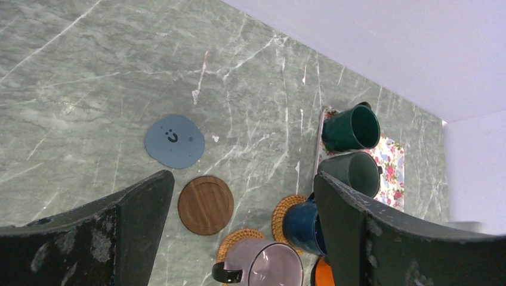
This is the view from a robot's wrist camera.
Question: L/R offset to the navy blue mug at (302,232) from the tips in cm?
Answer: Roughly 8.5 cm right for the navy blue mug at (302,232).

Question: How far is the dark green cup at (350,132) from where the fingertips are in cm?
Answer: Close to 38.3 cm.

Question: How far does the camera sit from the navy blue mug at (302,232) in cm?
Answer: Around 40.7 cm.

Question: Tell me which way, left or right, the TCP should go for the mauve handled mug at (262,263).
Answer: right

